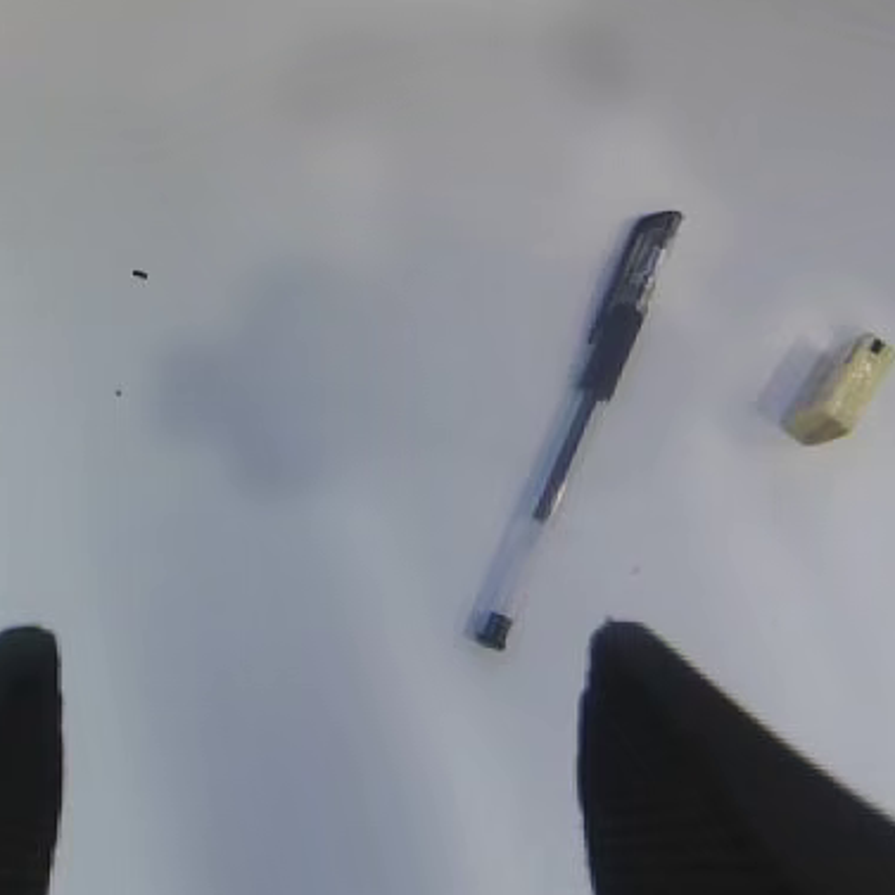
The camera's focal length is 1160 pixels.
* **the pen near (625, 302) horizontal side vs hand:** Right
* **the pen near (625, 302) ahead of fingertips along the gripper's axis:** 24.4 cm
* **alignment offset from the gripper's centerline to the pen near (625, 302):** 9.5 cm right, then 2.8 cm down
